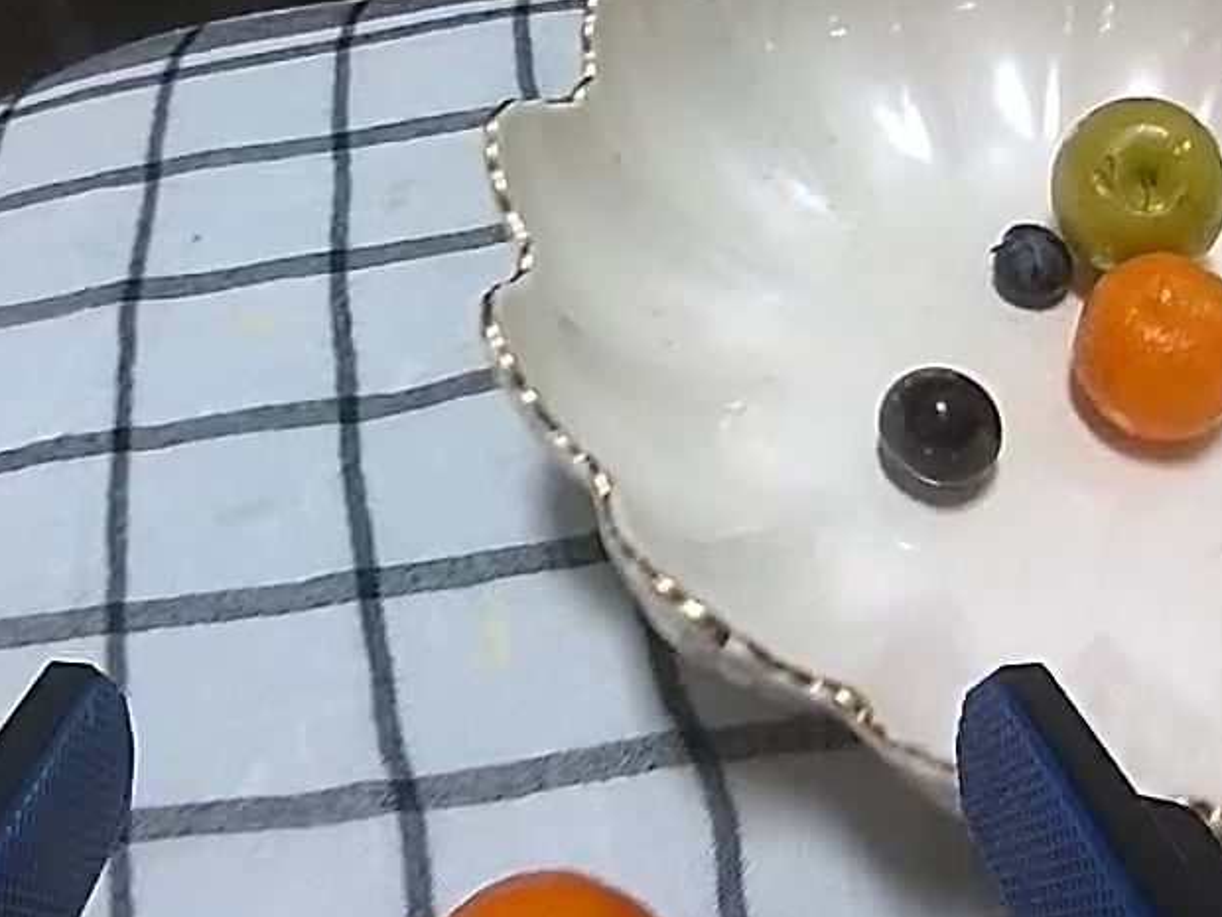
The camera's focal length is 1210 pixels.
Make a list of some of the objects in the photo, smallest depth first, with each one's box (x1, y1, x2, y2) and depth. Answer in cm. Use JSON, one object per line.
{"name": "blueberry", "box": [877, 367, 1001, 505], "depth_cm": 25.3}
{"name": "blueberry", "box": [991, 223, 1074, 312], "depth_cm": 29.3}

